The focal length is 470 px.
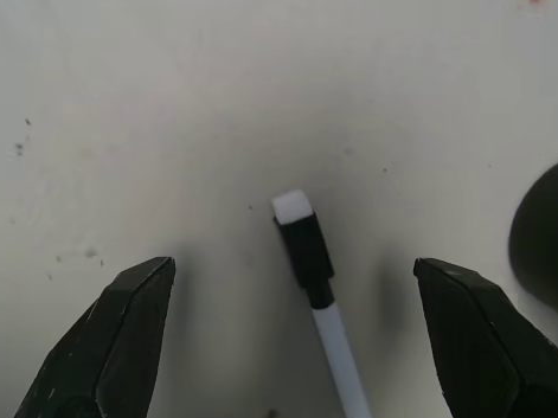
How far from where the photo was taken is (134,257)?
145mm

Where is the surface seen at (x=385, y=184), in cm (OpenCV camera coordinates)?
(3.5, -0.8, 15.8)

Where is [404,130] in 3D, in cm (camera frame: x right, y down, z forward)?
(4.0, -2.5, 15.5)

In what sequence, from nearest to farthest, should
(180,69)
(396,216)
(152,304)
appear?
(152,304), (180,69), (396,216)

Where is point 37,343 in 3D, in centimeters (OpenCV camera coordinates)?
(-7.9, 4.4, 14.5)

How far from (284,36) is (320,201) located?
0.052 meters

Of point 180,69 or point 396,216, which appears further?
point 396,216

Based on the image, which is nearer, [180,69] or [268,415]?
[180,69]

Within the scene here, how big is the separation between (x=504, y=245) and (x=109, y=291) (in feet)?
0.460

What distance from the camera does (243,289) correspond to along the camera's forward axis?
156mm

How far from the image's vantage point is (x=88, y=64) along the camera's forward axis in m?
0.129

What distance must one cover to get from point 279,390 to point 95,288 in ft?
0.249

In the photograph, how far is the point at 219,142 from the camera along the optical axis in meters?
0.143

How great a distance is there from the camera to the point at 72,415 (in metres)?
0.070

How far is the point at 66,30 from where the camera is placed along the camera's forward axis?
12.6cm

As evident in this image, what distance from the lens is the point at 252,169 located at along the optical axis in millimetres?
147

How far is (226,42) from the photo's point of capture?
0.447ft

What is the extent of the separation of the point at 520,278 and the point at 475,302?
0.094 meters

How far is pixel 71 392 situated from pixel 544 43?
16.8 centimetres

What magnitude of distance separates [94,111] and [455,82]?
0.112m

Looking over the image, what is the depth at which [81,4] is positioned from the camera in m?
0.126

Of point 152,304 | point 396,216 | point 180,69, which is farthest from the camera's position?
point 396,216
